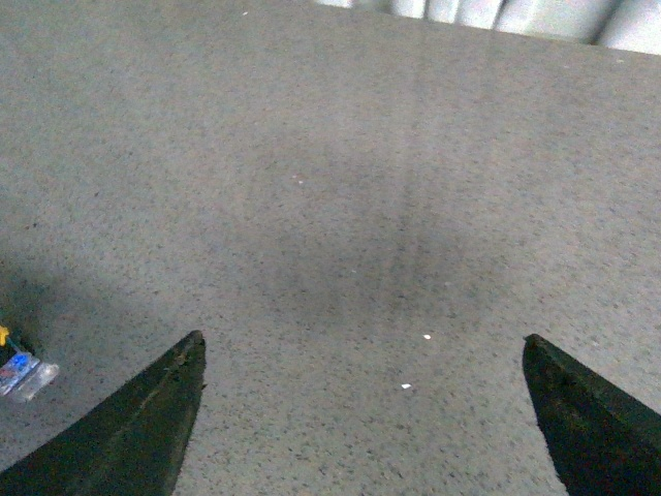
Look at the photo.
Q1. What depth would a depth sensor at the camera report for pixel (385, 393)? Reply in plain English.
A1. Approximately 10.7 inches.

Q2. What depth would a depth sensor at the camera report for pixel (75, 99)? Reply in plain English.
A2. Approximately 17.4 inches.

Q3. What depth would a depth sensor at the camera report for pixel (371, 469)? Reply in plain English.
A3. Approximately 9.8 inches.

